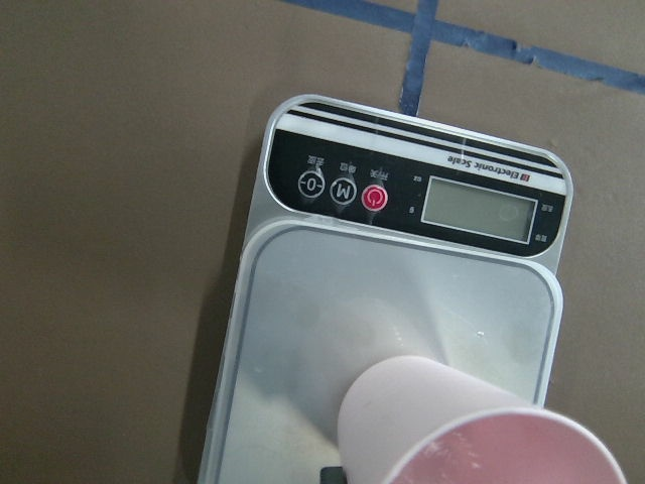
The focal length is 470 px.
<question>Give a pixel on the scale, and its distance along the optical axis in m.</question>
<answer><403, 292>, 0.200 metres</answer>
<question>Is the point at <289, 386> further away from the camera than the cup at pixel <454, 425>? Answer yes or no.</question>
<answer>Yes.</answer>
